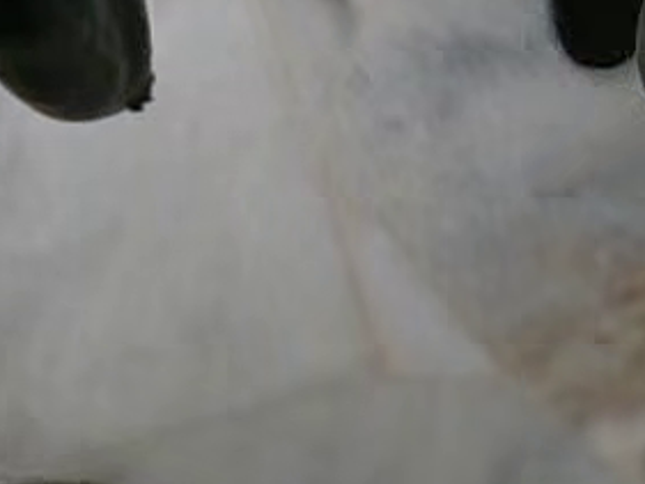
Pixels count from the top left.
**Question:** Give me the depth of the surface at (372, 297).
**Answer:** The surface at (372, 297) sits about 68.4 cm away.

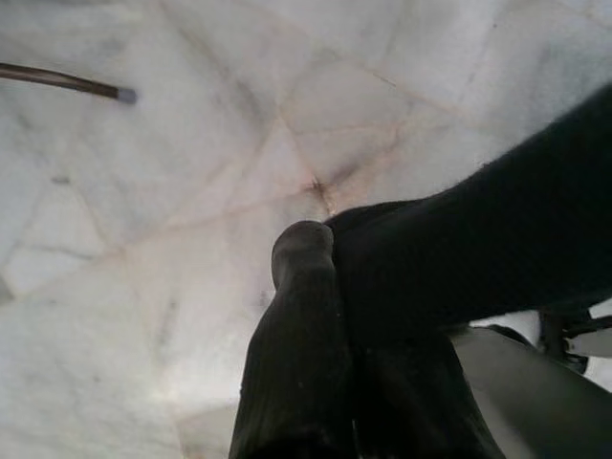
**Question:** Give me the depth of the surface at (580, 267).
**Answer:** The surface at (580, 267) sits about 7.2 cm away.

